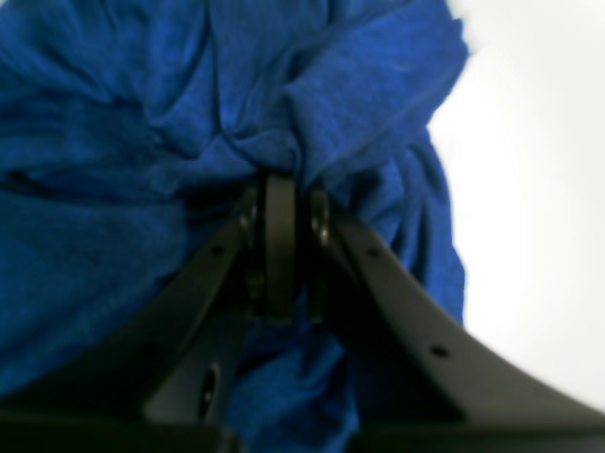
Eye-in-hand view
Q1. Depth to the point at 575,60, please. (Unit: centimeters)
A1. Maybe 16.2 cm.

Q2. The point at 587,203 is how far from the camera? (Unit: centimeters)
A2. 17.2 cm.

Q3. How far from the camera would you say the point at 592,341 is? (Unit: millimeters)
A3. Its depth is about 181 mm.

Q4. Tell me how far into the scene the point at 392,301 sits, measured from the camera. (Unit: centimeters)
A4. 6.7 cm from the camera.

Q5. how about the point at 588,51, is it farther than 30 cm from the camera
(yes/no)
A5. No.

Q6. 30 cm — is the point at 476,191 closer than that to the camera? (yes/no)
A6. Yes.

